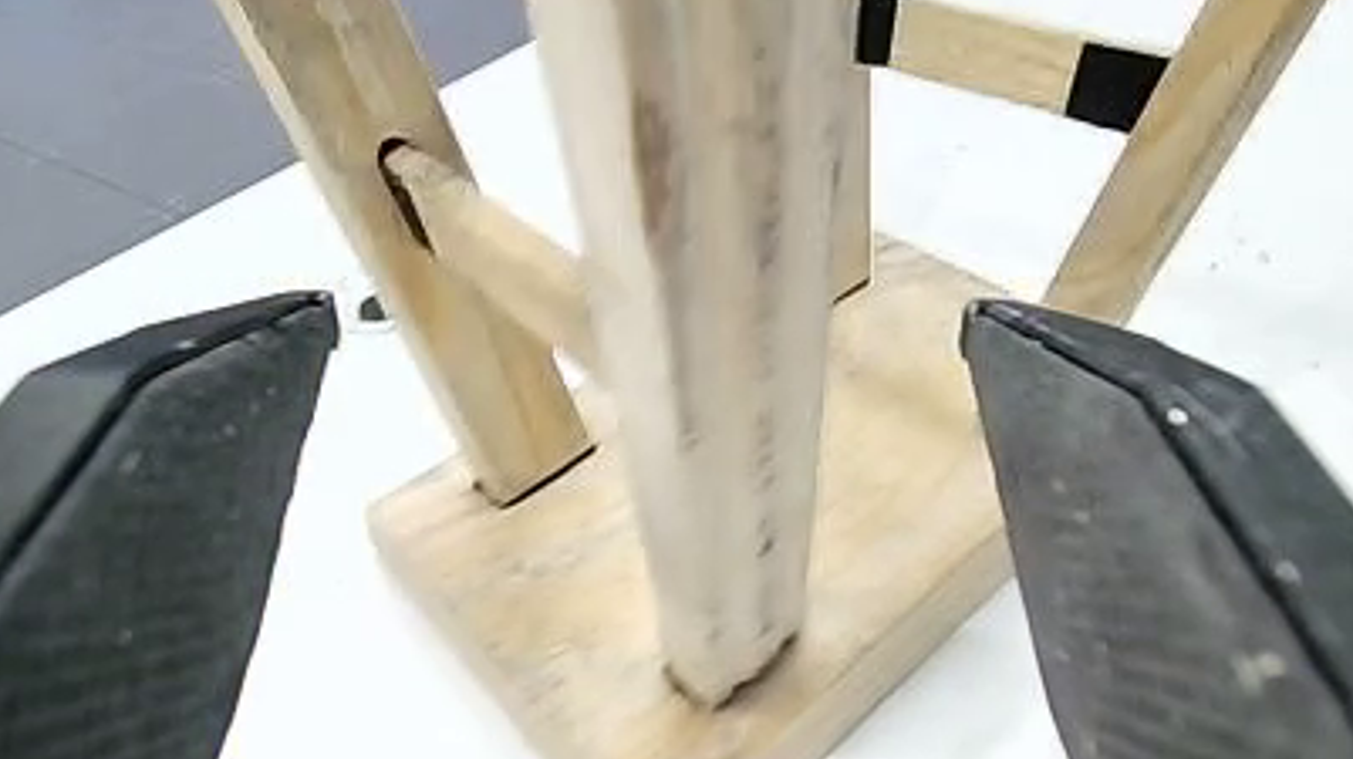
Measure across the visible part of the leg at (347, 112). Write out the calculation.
Actual size ≈ 3.1 cm
Edge pixels: (295, 141), (423, 71)
Size in the image = √((423 − 295)² + (141 − 71)²) = 146 px
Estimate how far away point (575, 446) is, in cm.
29.4
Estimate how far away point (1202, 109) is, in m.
0.19
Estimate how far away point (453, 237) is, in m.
0.22
